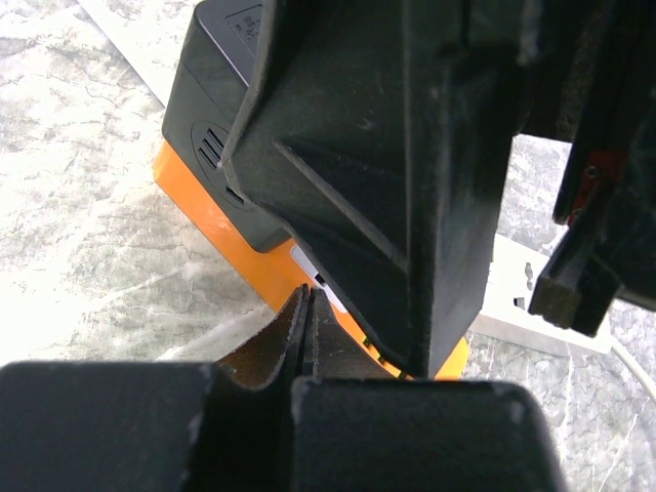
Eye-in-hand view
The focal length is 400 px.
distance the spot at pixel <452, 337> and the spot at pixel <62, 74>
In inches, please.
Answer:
In the real scene, the spot at pixel <452, 337> and the spot at pixel <62, 74> are separated by 7.0 inches, point to point.
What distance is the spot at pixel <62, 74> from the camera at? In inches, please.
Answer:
Looking through the camera, the spot at pixel <62, 74> is about 6.2 inches away.
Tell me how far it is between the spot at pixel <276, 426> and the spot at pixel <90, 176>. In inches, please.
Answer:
In the real scene, the spot at pixel <276, 426> and the spot at pixel <90, 176> are separated by 5.6 inches, point to point.
